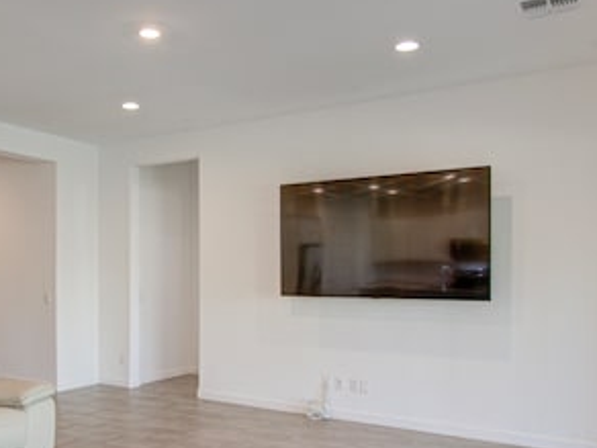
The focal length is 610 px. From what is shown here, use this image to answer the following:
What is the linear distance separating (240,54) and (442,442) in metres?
3.25

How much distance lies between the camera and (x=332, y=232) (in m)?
5.36

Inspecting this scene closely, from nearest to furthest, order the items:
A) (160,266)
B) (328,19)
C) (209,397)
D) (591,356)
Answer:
1. (328,19)
2. (591,356)
3. (209,397)
4. (160,266)

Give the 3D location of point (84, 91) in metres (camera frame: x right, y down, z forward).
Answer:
(-1.75, -1.07, 4.91)

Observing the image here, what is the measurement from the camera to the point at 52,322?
6394 mm

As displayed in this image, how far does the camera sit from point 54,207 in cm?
650

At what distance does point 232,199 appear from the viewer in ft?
20.2

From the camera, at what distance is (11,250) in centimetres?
670

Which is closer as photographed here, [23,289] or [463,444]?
[463,444]

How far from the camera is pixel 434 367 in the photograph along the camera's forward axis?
5.03 m

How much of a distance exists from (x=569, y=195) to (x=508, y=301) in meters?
0.88

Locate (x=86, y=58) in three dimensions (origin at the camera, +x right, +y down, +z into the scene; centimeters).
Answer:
(-146, -112, 415)

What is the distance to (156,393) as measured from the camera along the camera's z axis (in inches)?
252

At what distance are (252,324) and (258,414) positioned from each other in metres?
0.88

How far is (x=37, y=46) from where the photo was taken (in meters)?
3.89

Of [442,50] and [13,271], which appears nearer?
[442,50]

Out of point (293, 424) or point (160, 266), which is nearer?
point (293, 424)

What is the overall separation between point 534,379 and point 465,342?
1.83 feet

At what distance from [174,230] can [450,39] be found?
4456 mm

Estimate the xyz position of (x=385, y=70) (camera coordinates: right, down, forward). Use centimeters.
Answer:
(61, -110, 465)

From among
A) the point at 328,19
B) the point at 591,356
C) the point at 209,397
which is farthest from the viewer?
the point at 209,397

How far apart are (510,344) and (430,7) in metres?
2.60

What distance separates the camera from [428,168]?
5.18 metres
